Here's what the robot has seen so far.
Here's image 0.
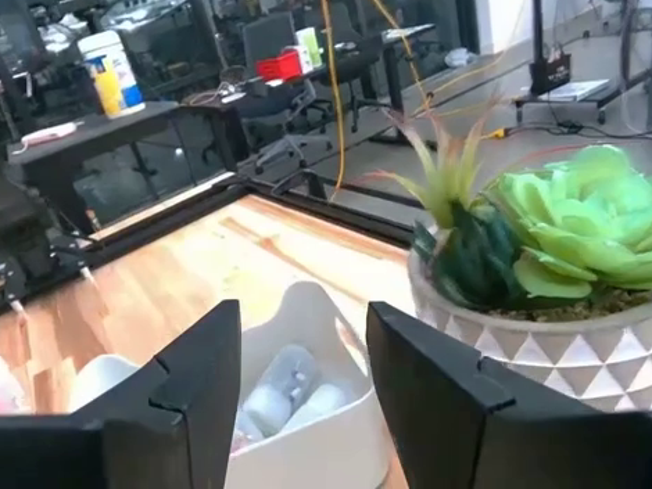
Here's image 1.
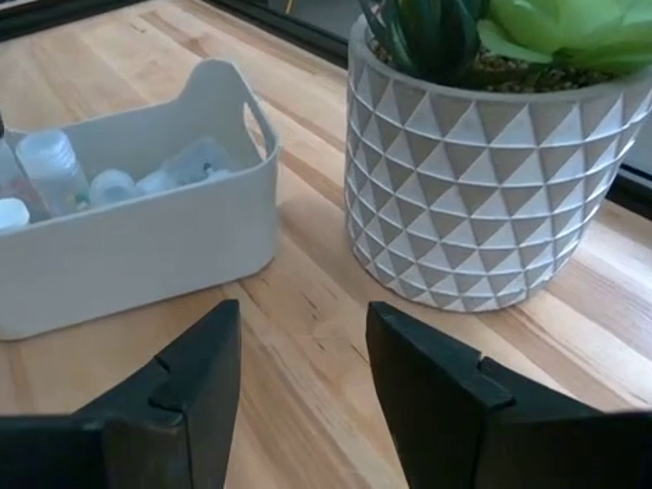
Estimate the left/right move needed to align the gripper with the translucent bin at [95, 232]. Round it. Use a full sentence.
The side-to-side move that centers the gripper on the translucent bin at [95, 232] is 9 cm to the left.
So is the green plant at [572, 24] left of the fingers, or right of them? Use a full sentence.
To bring the tool in line with the green plant at [572, 24], nudge it right.
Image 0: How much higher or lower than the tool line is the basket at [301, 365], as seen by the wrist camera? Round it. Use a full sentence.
Measured in the wrist cam image, the basket at [301, 365]'s vertical distance from the end effector's aim line is 16 cm down.
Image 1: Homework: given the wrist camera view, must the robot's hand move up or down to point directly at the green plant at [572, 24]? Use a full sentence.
To face the green plant at [572, 24] head-on, the arm should shift in its camera frame up.
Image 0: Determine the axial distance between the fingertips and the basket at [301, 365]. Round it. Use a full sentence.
The gripper's remaining advance to be level with the basket at [301, 365] is 20 cm.
